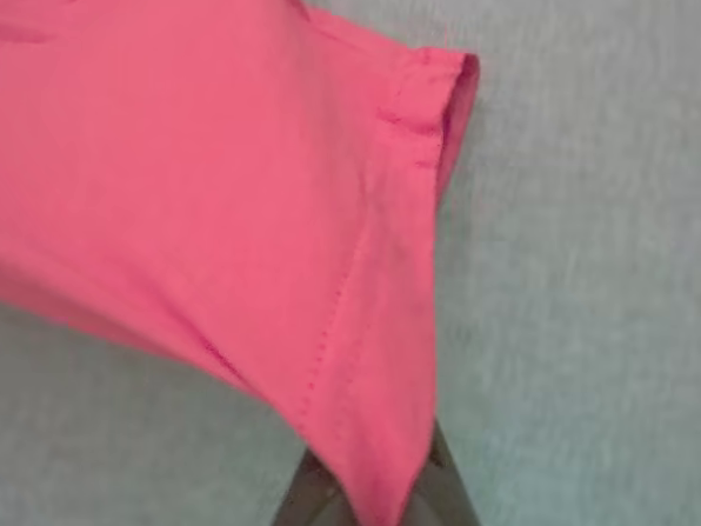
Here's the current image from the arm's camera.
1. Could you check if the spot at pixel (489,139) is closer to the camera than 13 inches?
yes
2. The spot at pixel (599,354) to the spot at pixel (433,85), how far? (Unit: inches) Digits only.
3.9
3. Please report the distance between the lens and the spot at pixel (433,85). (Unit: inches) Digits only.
7.5
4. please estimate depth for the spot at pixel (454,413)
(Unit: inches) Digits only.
6.6
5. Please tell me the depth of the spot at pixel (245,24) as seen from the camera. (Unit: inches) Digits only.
7.4
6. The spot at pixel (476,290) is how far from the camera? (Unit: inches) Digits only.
7.1
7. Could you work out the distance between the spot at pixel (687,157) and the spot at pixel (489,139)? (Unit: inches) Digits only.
2.6
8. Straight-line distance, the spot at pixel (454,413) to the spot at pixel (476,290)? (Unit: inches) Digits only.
1.5
